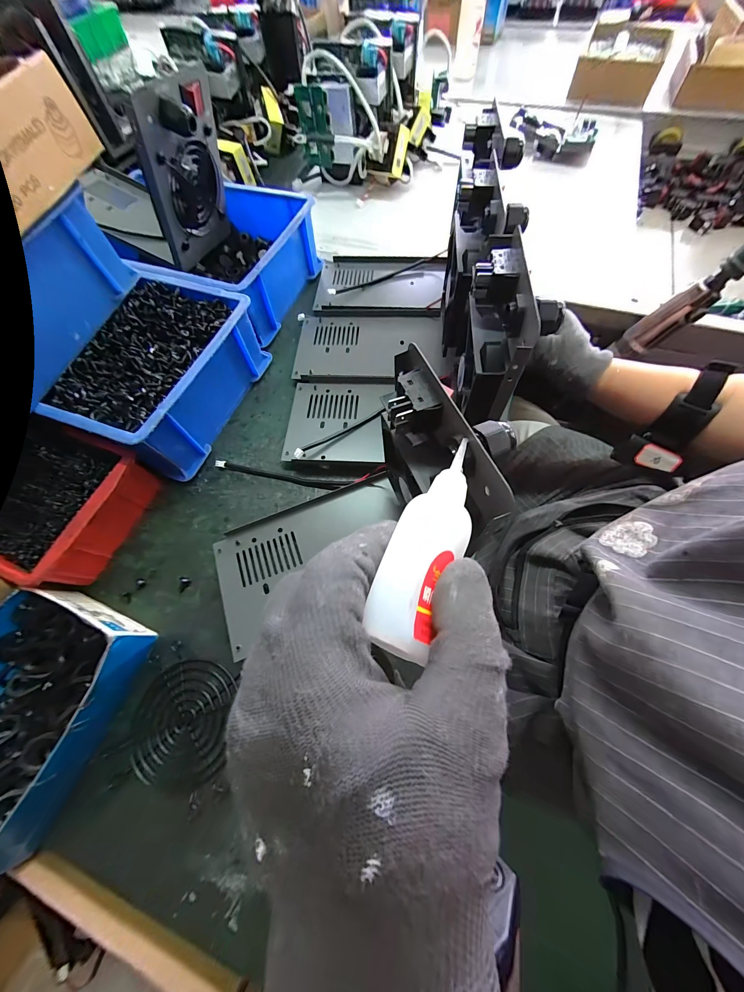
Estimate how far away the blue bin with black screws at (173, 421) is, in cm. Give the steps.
Endpoints: (220, 288), (116, 443)
Actual size: about 20.8 cm
Size in pixels = sqrt((220 - 116)^2 + (443 - 288)^2) = 187 px
Focal length: about 320 px
Depth = focal length * actual size / size in pixels = 320 * 20.8 / 187 = 35.6 cm
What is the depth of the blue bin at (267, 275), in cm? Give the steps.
Endpoints: (280, 190), (263, 347)
Actual size: about 21.3 cm
Size in pixels = sqrt((280 - 263)^2 + (347 - 190)^2) = 158 px
Depth = focal length * actual size / size in pixels = 320 * 21.3 / 158 = 43.1 cm
